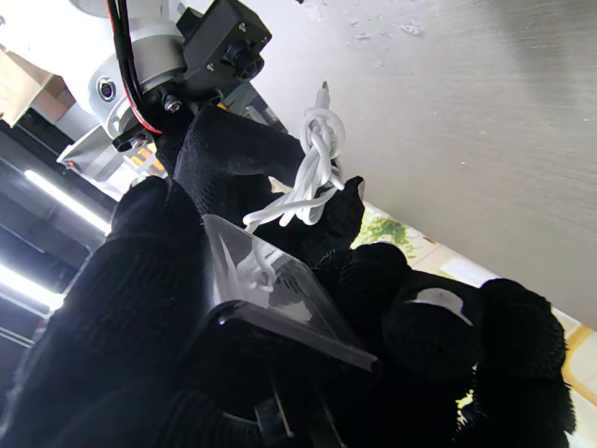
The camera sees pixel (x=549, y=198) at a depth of 283 mm.
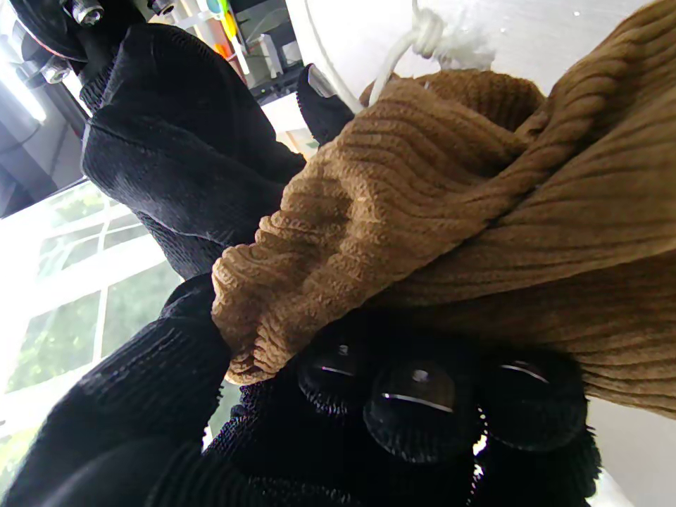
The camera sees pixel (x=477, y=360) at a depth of 95 mm.
